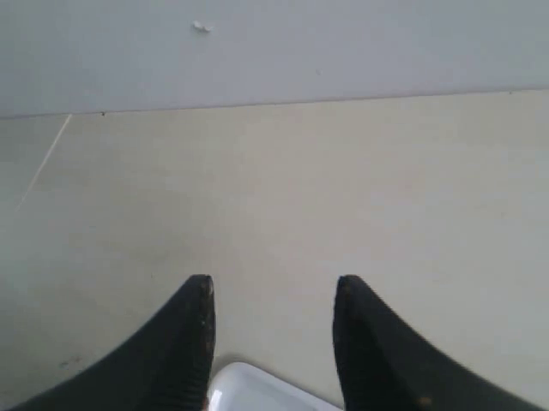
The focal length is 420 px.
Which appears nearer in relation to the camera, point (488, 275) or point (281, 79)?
point (488, 275)

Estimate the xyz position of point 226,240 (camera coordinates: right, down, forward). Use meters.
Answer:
(-0.048, 0.053, 0.437)

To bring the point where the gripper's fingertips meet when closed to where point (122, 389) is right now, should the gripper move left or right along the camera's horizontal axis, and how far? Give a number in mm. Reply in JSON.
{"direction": "left", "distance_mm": 25}

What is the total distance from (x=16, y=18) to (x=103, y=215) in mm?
268

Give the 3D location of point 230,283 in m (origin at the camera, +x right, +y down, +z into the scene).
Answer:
(-0.041, 0.092, 0.407)

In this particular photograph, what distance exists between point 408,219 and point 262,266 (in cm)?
14.0

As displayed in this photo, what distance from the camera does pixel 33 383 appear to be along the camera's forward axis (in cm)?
49.6

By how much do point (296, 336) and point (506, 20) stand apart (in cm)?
27.8

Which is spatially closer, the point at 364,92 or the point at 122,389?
the point at 122,389

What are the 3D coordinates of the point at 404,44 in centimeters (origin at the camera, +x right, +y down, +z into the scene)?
(10.5, -11.6, 34.2)

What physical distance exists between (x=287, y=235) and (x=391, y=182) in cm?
10.7

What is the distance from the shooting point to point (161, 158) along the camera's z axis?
0.57 meters

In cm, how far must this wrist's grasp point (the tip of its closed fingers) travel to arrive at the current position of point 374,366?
4.2

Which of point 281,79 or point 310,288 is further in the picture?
point 281,79

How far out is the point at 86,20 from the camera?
476 millimetres

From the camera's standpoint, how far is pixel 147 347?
7.9 centimetres

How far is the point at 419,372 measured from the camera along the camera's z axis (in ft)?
0.24

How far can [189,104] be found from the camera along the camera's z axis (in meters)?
0.59

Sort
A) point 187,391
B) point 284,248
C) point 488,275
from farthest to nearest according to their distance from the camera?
1. point 284,248
2. point 488,275
3. point 187,391

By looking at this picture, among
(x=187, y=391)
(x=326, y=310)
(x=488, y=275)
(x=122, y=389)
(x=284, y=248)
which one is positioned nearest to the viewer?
(x=122, y=389)

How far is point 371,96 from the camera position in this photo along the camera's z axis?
0.42m

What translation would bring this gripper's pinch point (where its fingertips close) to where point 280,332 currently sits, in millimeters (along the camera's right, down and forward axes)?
(5, 87, 235)

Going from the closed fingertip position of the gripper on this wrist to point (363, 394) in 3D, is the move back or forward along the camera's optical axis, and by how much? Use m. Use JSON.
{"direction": "back", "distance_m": 0.029}

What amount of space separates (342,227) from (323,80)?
0.501 feet

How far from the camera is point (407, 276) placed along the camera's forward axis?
32.1cm

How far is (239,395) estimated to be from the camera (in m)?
0.34

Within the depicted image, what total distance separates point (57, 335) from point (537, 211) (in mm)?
519
